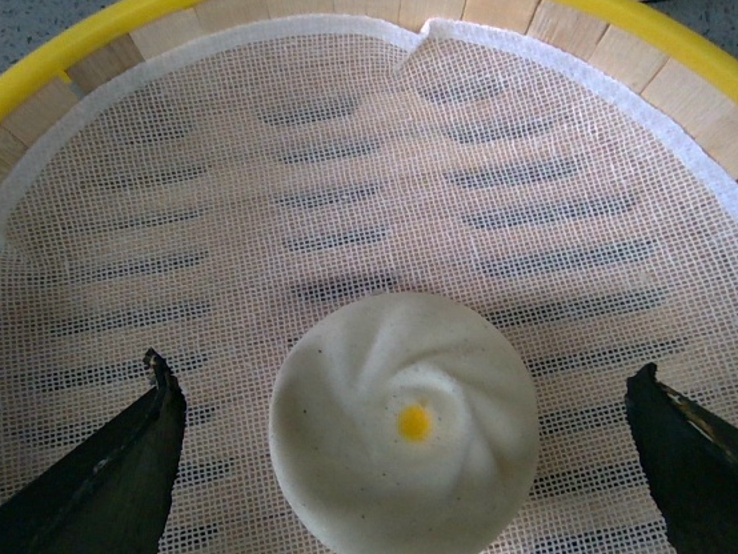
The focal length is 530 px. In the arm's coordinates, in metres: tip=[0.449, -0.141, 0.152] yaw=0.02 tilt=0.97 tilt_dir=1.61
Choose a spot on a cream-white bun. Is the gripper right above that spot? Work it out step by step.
Cream-white bun: at (404, 430)
Going straight down, the gripper lands at: (398, 394)
Gap right in the picture: about 0.001 m
Gap up in the picture: about -0.008 m
Picture right, in the arm's axes = (cos(yaw), sin(yaw)) = (cos(0.02), sin(0.02)) = (1.000, 0.020)
Picture up, in the arm's axes = (-sin(yaw), cos(yaw)) = (-0.020, 1.000)
Move = gap right * picture right + gap up * picture up = 0.001 * (1.000, 0.020) + (-0.008) * (-0.020, 1.000) = (0.001, -0.008) m
Target = tip + move = (0.449, -0.141) + (0.001, -0.008) = (0.450, -0.149) m
Length of the move = sqrt(0.001^2 + (-0.008)^2) = 0.008 m
Lined up (within 0.02 m)? 0.008 < 0.02, so yes
